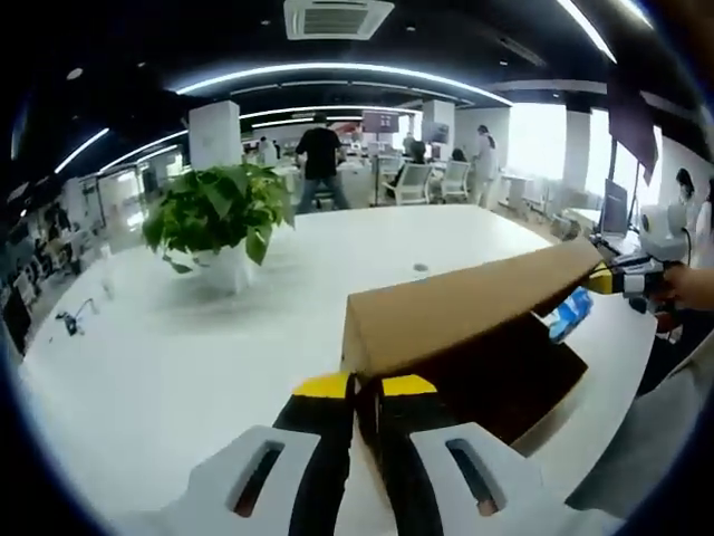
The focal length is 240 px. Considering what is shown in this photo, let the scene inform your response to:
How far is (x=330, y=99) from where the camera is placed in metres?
5.176

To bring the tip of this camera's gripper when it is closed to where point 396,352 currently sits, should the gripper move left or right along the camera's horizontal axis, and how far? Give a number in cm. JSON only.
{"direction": "right", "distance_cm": 1.8}

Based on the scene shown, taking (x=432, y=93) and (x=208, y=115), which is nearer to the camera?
(x=208, y=115)

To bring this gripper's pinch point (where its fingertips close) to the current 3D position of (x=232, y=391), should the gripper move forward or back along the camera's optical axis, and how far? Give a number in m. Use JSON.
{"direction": "forward", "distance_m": 0.150}

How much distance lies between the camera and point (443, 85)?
158.48 inches

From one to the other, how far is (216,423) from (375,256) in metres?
0.553

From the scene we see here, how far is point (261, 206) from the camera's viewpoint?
1.517ft

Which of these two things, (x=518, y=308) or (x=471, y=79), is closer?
(x=518, y=308)

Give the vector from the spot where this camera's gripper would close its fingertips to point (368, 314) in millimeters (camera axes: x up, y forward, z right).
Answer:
(24, 5, 4)

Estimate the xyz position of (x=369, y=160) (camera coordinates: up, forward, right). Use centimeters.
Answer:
(162.4, 337.4, 6.3)

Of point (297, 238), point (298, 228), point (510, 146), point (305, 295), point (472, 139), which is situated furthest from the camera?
point (472, 139)

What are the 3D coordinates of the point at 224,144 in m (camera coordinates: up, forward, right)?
(2.620, 3.931, -3.046)

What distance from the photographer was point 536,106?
3.251m

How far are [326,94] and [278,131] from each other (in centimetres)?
167.9

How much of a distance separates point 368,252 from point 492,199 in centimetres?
388.3

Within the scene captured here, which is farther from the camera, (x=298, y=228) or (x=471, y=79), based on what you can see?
(x=471, y=79)

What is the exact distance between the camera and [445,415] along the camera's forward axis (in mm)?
67

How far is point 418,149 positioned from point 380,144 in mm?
1050

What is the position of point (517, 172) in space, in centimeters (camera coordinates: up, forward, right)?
(205.5, 411.4, 333.3)

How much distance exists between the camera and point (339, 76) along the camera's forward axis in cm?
377.9

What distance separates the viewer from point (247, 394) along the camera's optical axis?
27.4cm

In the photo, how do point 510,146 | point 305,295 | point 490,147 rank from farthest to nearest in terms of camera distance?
point 510,146 → point 490,147 → point 305,295

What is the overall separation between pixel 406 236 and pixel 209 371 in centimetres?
69.5

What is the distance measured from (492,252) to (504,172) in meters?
4.816

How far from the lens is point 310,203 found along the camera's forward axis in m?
2.780

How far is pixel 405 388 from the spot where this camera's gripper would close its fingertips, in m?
0.040

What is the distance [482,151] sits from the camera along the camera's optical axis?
10.109ft
